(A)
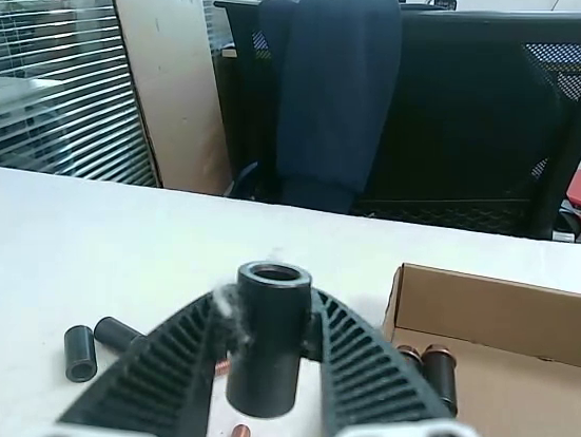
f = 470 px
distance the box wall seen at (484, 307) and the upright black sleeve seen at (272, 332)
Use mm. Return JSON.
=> {"result_mm": 208}
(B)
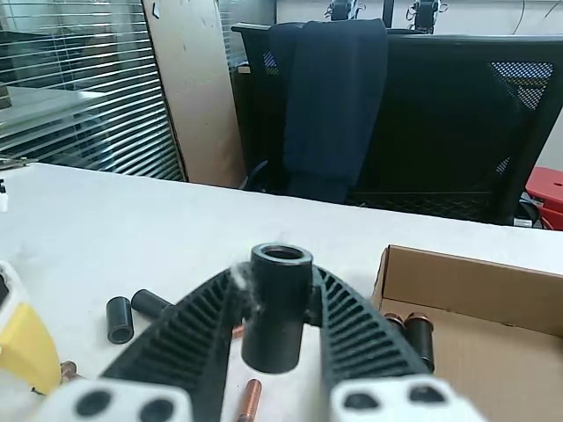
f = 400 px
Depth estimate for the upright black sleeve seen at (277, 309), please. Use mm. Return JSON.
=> {"result_mm": 123}
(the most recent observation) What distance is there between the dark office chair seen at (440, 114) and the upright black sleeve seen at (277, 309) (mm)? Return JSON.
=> {"result_mm": 478}
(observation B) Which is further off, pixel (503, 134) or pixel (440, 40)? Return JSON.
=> {"result": "pixel (503, 134)"}
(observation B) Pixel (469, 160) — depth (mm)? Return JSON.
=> {"result_mm": 591}
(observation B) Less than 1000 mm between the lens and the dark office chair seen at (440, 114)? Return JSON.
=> {"result": true}
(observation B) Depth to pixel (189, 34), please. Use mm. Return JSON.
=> {"result_mm": 1214}
